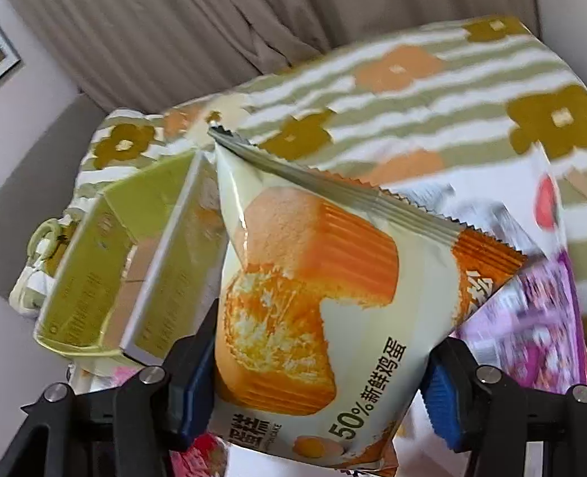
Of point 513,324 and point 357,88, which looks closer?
point 513,324

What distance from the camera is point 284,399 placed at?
0.274 ft

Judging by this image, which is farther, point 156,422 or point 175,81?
point 175,81

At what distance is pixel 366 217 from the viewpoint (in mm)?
90

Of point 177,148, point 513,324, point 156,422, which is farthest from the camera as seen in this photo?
point 177,148

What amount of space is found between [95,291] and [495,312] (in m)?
0.562

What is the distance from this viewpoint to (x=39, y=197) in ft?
4.176

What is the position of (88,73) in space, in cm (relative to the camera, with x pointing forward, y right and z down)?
(157.1, -121.0, -92.7)

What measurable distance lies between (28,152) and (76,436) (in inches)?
69.79

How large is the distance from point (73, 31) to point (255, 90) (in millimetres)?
1219

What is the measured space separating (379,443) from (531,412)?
0.048m

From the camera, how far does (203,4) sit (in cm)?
117.5

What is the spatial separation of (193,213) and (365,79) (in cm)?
81.2

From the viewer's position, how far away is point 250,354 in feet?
0.267

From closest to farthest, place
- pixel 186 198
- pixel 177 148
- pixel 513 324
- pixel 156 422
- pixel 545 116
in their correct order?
pixel 156 422 < pixel 513 324 < pixel 186 198 < pixel 545 116 < pixel 177 148

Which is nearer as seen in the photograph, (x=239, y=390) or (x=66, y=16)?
(x=239, y=390)

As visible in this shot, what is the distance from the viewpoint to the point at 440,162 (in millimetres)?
688

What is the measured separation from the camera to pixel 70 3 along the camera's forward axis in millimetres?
1215

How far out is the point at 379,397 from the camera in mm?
84

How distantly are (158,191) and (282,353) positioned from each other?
0.525 metres

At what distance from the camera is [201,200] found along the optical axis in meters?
0.435

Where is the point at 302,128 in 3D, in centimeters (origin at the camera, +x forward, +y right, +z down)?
(98.1, 2.4, -32.3)

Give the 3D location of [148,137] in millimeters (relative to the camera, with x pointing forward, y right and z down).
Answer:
(1380, -647, -436)
